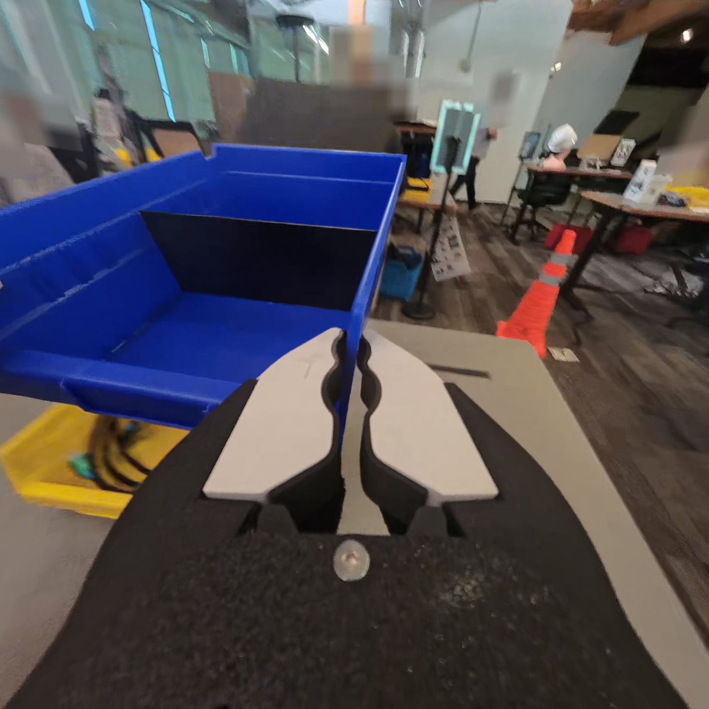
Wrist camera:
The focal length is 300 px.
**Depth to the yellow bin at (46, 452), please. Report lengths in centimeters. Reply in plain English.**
The yellow bin at (46, 452) sits about 34.8 centimeters away.

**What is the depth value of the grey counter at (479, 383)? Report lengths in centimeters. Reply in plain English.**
Depth: 60.2 centimeters.

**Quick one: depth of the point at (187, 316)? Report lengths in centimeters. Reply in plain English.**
Somewhere near 25.5 centimeters.

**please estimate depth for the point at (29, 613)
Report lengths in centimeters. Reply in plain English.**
Close to 28.6 centimeters.

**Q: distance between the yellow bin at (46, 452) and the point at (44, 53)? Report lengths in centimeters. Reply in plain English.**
Around 691.6 centimeters, point to point.

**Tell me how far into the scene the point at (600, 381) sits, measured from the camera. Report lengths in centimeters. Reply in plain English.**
I'd say 171.2 centimeters.

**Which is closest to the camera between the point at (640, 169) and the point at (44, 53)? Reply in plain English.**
The closer one is the point at (640, 169).

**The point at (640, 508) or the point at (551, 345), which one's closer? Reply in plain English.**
Pretty sure it's the point at (640, 508).

